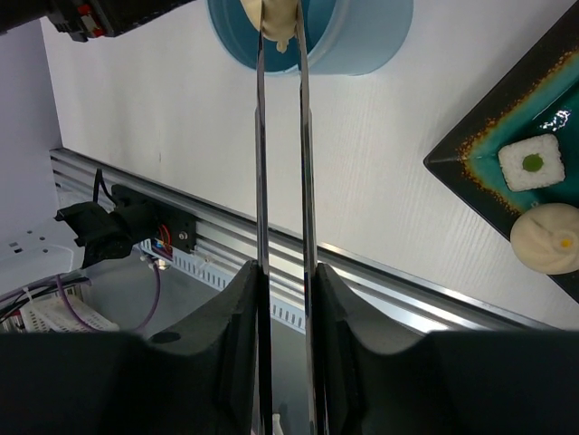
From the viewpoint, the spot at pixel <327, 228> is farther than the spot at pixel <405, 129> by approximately 0.086 meters.
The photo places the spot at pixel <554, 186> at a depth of 0.294 meters.
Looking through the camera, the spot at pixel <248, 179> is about 0.477 meters away.
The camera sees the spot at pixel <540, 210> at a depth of 0.285 meters.
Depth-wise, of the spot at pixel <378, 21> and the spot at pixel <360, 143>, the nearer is the spot at pixel <378, 21>.
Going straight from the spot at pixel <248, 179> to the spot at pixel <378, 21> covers 0.265 meters.
